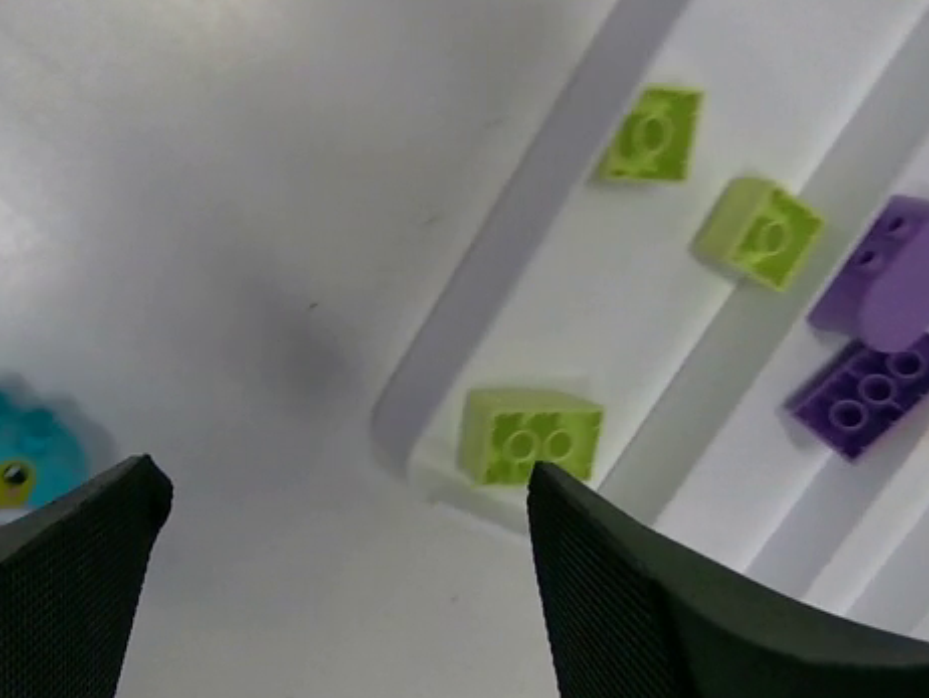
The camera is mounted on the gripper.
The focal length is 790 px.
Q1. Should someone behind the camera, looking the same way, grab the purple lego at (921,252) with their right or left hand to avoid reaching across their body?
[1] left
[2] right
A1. [2]

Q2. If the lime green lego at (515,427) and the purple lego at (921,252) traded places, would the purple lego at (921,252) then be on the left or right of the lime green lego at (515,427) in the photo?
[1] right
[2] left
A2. [2]

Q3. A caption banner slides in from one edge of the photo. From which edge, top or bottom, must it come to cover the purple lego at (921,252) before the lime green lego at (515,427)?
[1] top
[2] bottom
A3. [1]

